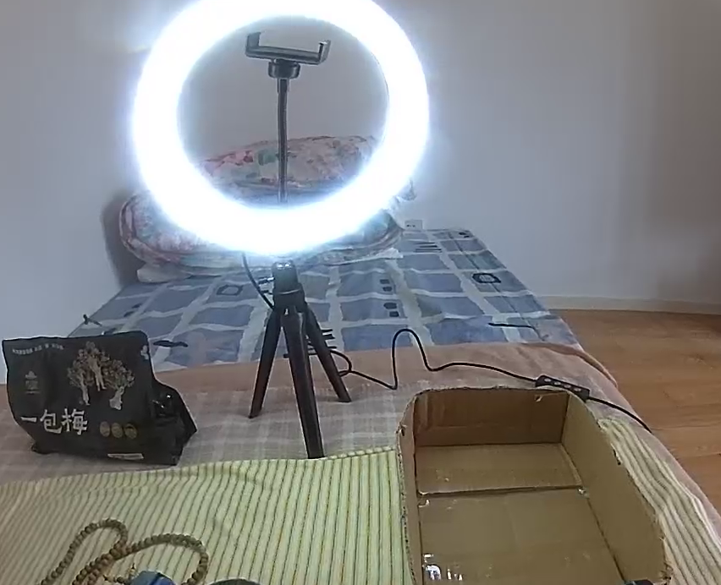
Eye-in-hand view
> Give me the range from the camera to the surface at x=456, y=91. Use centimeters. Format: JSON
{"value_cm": 166.7}
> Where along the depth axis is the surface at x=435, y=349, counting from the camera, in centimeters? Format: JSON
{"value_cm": 74.5}
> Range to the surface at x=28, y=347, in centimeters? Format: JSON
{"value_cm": 51.7}
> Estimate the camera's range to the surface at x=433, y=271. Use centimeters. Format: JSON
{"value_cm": 124.8}
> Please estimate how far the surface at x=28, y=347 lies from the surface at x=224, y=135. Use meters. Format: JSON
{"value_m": 1.272}
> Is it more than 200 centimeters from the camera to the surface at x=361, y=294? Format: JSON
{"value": false}
